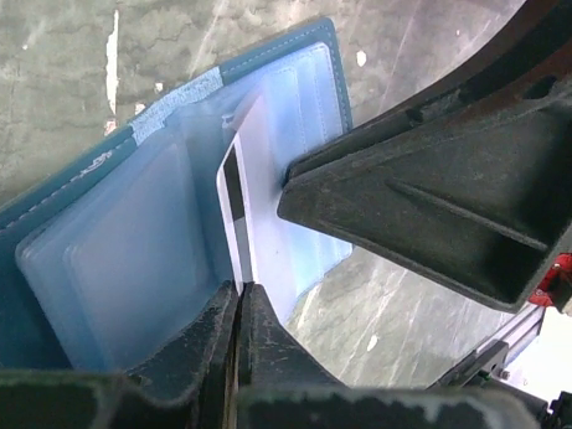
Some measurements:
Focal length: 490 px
Query: Is the surface at 498,258 or the surface at 140,62 the nearer one?
Result: The surface at 140,62
Query: Which is farther away in this picture, the surface at 132,25 or the surface at 237,78?
Result: The surface at 237,78
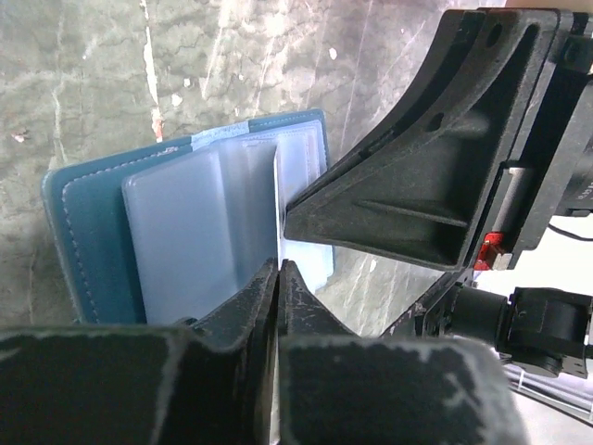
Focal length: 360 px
Query: Is the surface at 391,308 or the surface at 289,161 the nearer one?
Result: The surface at 289,161
Query: Which is farther away in this picture, the surface at 408,253 or the surface at 124,192?
Result: The surface at 408,253
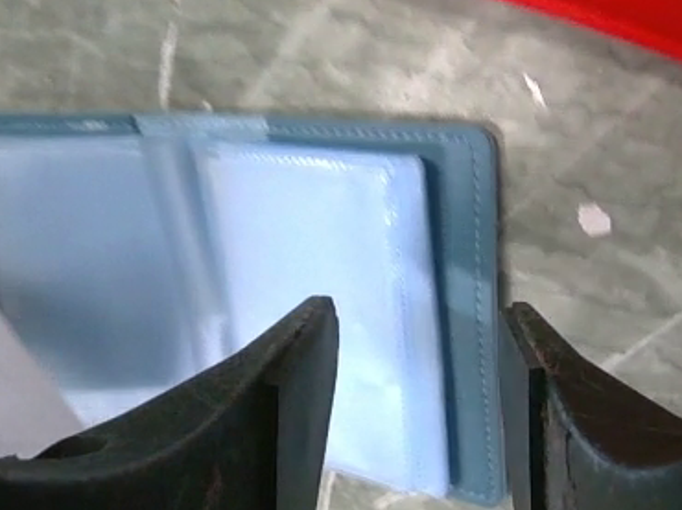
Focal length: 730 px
Query: Is the surface at 56,380 or the surface at 445,157 the nearer one?
Result: The surface at 445,157
Query: Which is farther away in this picture, the surface at 166,162 or the surface at 614,135?
Result: The surface at 166,162
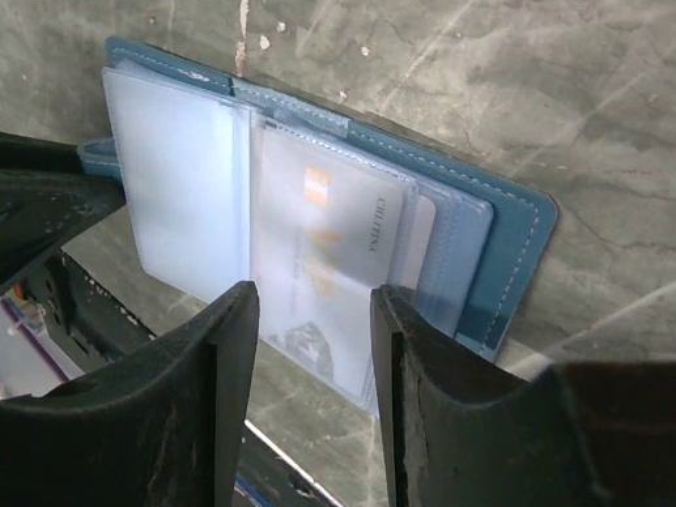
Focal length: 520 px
Query: Is the surface at 25,282 or the surface at 407,116 the nearer one?
Result: The surface at 407,116
Query: Which is farther away in this picture, the surface at 17,139 or the surface at 198,333?
Result: The surface at 17,139
